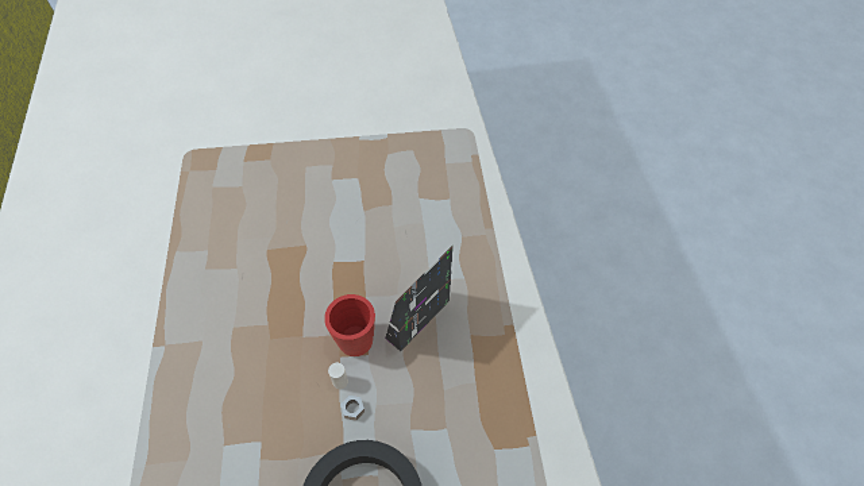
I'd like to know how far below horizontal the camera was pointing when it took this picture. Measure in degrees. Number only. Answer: 56
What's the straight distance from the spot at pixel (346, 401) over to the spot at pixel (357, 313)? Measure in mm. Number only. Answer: 84
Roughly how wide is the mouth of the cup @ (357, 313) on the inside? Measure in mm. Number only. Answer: 38
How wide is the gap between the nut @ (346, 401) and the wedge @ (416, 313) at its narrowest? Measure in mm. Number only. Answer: 61
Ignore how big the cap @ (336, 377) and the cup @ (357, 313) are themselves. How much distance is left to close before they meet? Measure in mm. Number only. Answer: 16
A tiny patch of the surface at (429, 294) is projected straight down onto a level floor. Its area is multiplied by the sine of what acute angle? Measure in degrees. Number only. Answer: 0
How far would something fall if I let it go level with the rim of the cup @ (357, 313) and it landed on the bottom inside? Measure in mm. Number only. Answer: 49
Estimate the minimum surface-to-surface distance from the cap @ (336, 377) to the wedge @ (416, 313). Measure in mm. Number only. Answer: 54
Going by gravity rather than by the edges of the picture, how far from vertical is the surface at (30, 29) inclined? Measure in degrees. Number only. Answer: 0
